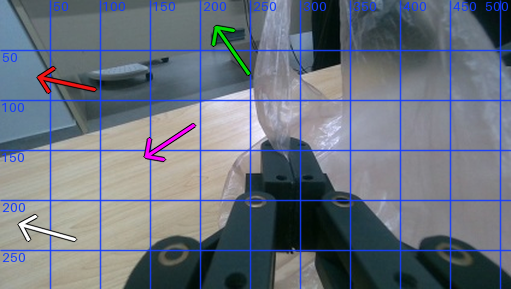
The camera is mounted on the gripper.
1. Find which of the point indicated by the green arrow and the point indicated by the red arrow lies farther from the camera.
The point indicated by the green arrow.
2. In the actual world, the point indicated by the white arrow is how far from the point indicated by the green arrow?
1.370 meters or so.
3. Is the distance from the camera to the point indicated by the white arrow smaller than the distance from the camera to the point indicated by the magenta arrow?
Yes
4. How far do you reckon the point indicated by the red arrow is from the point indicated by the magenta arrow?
Best guess: 1.170 meters.
